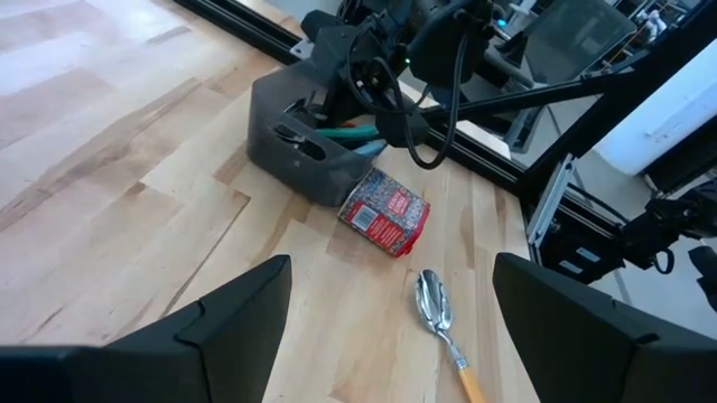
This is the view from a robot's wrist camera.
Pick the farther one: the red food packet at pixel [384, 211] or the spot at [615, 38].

The spot at [615, 38]

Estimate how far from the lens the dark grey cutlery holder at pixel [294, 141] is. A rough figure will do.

344 mm

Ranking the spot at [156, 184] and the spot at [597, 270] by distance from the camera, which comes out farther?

The spot at [597, 270]

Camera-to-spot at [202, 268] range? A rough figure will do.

288 mm

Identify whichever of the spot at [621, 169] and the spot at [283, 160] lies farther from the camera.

The spot at [621, 169]

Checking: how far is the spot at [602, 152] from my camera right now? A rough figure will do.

3931 mm

